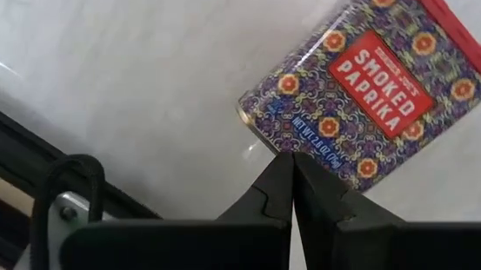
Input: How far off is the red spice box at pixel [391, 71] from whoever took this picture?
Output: It's 9.4cm away.
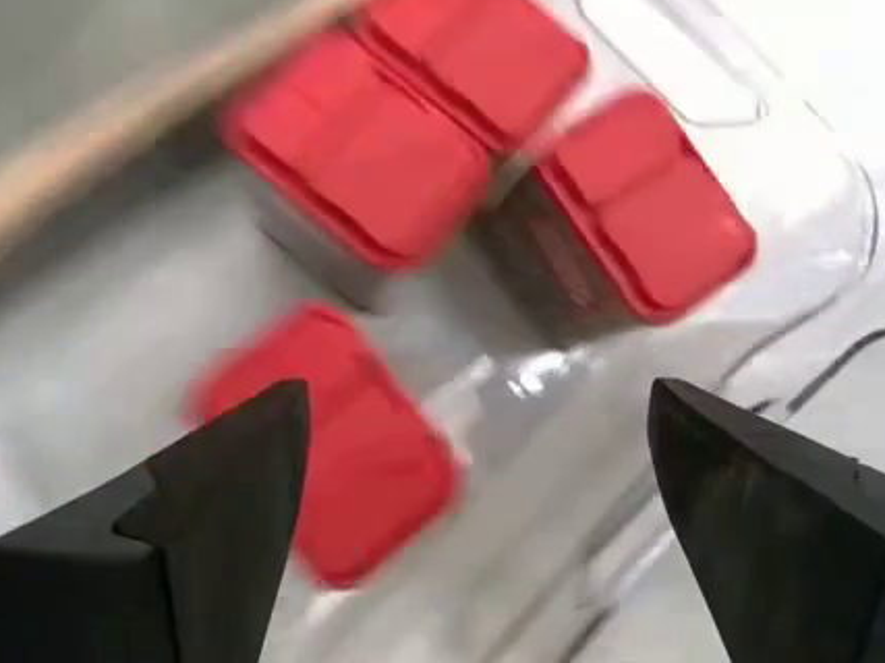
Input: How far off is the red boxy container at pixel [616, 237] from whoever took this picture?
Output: It's 18.8cm away.
